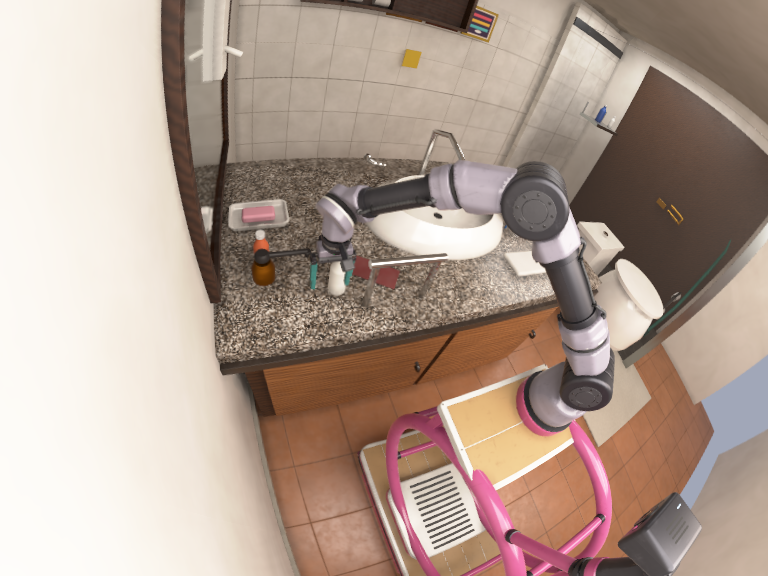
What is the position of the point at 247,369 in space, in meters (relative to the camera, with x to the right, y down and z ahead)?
(-0.396, 0.236, 0.851)

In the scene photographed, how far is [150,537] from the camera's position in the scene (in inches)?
6.82

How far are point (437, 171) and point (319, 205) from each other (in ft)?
0.817

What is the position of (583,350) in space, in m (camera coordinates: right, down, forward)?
(0.386, 0.121, 0.529)

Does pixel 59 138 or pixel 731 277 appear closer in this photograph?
pixel 59 138

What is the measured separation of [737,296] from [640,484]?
2.018 m

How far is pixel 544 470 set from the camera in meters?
1.581

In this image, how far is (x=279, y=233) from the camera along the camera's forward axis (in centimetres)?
112.1

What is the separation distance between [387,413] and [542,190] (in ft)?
4.981

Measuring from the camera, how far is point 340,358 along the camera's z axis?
1113 mm

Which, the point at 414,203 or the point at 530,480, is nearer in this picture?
the point at 414,203

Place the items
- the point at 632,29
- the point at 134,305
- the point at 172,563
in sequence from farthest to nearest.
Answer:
the point at 632,29
the point at 134,305
the point at 172,563

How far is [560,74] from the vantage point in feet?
8.098

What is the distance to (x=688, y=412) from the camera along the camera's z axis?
206.8 cm

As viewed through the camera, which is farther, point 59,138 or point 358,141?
point 358,141

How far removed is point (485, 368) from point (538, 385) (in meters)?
1.337

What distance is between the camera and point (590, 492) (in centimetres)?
150.2

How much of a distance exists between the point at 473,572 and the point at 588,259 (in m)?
2.104

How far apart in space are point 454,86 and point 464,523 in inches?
128.92

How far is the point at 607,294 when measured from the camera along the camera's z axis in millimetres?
1876

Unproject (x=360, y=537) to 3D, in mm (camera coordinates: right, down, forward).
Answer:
(-112, 1194, 1207)

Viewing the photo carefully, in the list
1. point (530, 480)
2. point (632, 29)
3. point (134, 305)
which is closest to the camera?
point (134, 305)

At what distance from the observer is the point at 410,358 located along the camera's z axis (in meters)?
1.341
